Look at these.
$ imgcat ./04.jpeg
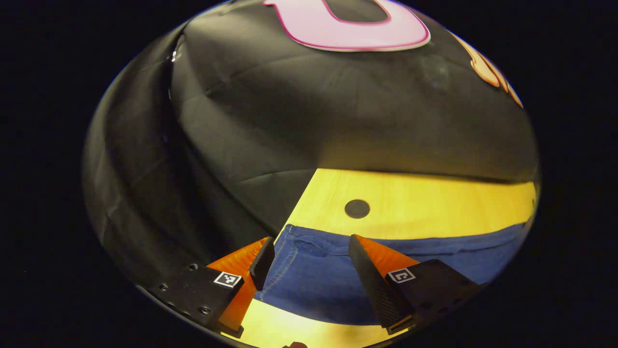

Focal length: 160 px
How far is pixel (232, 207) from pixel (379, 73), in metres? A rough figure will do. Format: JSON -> {"estimate_m": 0.58}
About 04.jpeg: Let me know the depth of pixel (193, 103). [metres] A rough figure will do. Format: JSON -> {"estimate_m": 0.30}
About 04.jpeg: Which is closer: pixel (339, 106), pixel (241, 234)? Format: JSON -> {"estimate": "pixel (339, 106)"}
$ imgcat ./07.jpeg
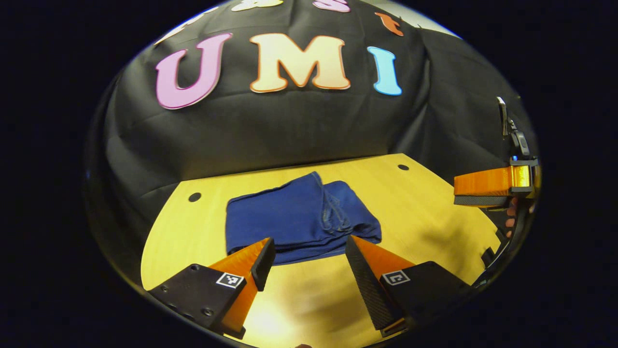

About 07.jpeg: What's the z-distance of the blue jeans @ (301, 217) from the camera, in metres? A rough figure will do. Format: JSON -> {"estimate_m": 0.30}
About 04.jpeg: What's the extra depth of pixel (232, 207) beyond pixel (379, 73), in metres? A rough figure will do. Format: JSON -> {"estimate_m": 0.36}
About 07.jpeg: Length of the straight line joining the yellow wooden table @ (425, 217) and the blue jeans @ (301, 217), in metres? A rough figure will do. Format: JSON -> {"estimate_m": 0.32}
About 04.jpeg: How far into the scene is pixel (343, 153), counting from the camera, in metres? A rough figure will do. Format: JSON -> {"estimate_m": 0.28}
